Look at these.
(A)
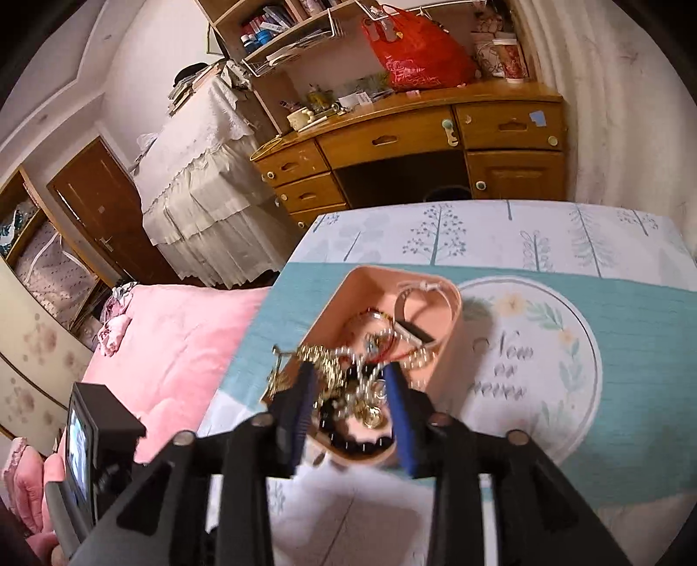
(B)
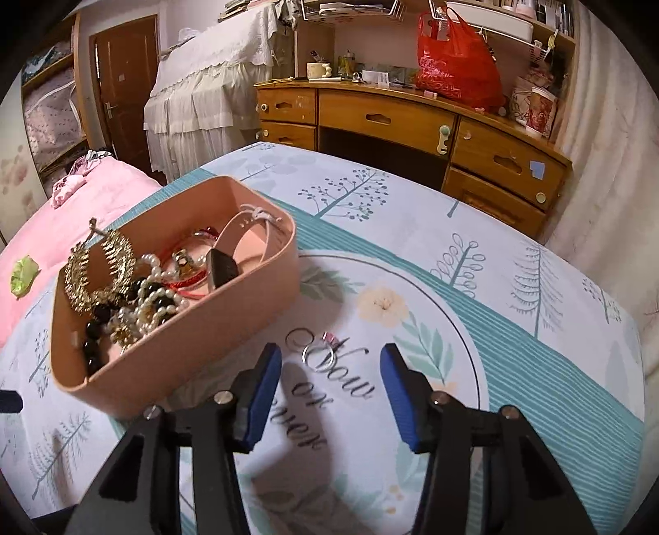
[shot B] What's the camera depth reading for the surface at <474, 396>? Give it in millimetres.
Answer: About 116 millimetres.
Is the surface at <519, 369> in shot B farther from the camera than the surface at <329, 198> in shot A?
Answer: No.
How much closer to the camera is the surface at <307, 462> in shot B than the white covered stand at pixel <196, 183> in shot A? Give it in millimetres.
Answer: 1027 millimetres.
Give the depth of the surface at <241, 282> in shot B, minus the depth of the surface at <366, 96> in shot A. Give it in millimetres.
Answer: -685 millimetres.
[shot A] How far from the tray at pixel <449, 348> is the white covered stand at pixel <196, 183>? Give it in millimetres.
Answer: About 1426 millimetres.
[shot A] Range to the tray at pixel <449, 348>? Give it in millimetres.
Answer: About 203 millimetres.
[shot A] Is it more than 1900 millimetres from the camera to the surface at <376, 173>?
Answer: No.
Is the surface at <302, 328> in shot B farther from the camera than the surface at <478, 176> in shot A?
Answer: No.
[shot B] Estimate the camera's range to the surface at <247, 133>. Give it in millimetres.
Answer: About 1019 millimetres.
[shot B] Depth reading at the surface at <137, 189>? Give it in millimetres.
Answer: About 574 millimetres.
